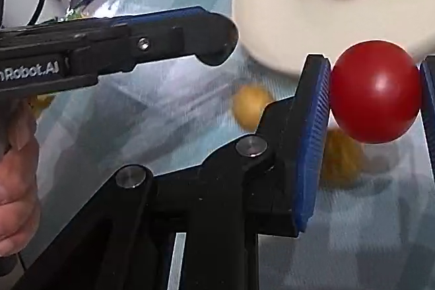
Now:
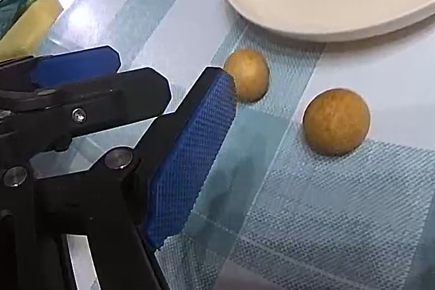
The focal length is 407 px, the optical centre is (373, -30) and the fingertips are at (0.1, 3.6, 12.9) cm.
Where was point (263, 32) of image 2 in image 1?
[268, 70]
